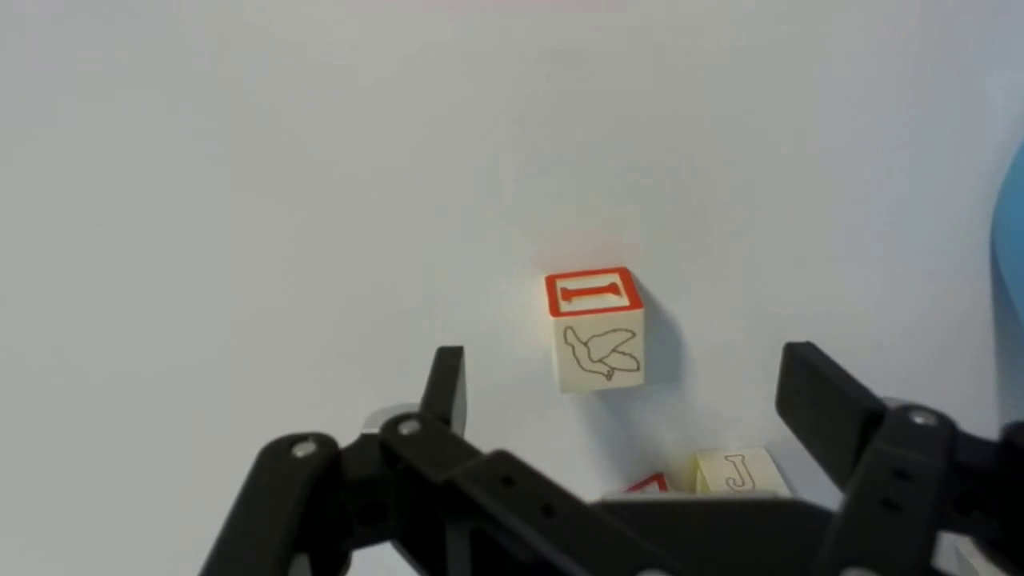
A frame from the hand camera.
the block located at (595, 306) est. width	2.8 centimetres.
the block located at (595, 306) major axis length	4.0 centimetres.
